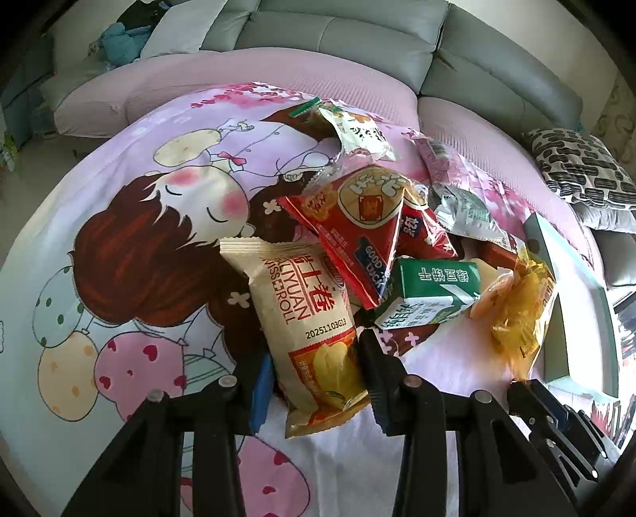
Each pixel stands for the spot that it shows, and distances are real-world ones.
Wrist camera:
If I drew a straight line from the spot at <325, 250> to the spot at <126, 389>, how long would it be?
5 inches.
Estimate the camera's range to the spot at <298, 133>.
9 inches.
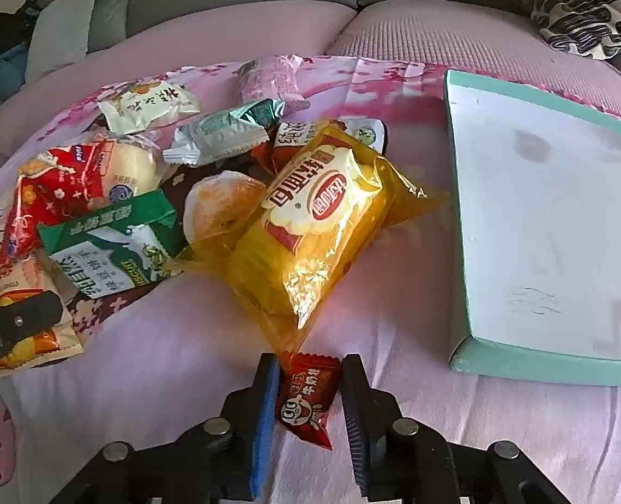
If I drew a straight line from the spot at <35, 199> to the spot at <314, 410>, how long would it be?
7 inches.
Estimate the camera's range to the spot at <367, 79>.
11 inches.
